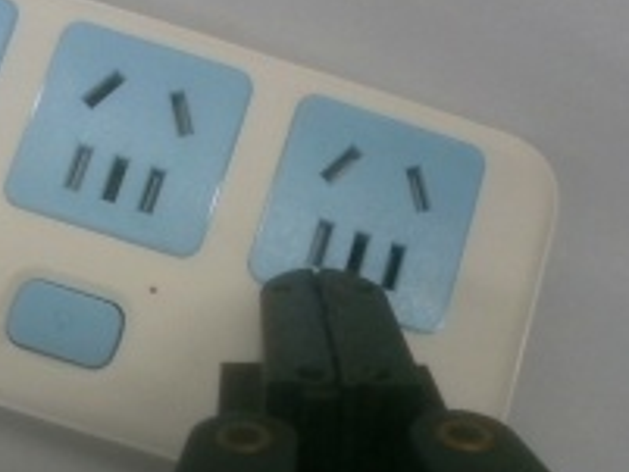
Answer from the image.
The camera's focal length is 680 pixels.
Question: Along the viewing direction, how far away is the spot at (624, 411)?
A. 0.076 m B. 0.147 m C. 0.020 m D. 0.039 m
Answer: B

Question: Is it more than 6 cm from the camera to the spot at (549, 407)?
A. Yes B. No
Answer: A

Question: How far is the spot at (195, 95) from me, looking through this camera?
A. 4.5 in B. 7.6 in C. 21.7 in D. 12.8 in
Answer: A

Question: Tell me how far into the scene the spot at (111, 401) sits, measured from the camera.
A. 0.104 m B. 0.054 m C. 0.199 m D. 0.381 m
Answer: A

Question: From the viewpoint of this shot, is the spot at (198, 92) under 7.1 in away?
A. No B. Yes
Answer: B

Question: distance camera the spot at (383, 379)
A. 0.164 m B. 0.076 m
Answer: B

